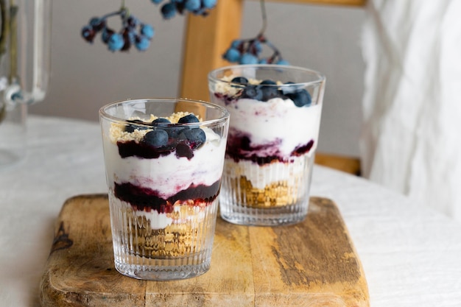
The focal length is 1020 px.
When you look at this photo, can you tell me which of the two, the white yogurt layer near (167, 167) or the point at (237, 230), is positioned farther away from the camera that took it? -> point at (237, 230)
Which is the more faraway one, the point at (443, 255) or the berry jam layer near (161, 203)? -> point at (443, 255)
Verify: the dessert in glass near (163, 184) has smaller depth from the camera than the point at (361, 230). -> Yes.
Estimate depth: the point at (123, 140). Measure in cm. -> 60.2
